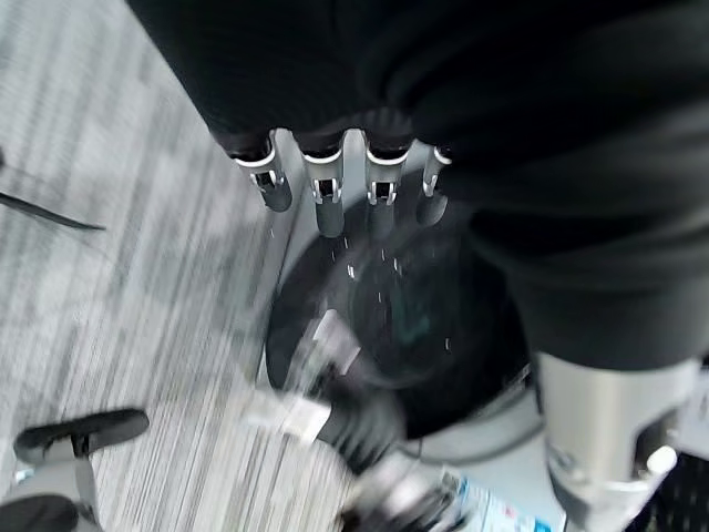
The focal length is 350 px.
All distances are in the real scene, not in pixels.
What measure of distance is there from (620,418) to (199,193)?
0.707 meters

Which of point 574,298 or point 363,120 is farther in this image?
point 363,120

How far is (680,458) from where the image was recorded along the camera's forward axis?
13.19 inches

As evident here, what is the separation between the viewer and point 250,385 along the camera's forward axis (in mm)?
788

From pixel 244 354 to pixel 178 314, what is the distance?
0.169 metres

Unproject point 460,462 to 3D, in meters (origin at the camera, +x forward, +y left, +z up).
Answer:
(0.450, -0.128, -0.231)

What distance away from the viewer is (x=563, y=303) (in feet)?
0.210

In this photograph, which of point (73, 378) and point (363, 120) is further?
point (73, 378)

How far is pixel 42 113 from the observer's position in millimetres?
485

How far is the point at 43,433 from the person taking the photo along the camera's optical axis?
0.535 metres

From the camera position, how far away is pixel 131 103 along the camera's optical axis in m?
0.553

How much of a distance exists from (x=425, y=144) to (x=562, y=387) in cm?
6.0

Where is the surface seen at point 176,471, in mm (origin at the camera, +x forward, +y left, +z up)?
(698, 373, -376)

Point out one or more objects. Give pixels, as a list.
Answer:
- door [410, 321]

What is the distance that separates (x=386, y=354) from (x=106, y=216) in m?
0.505

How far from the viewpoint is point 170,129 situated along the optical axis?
1.959ft

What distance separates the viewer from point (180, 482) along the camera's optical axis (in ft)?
2.320

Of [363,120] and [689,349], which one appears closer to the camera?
[689,349]
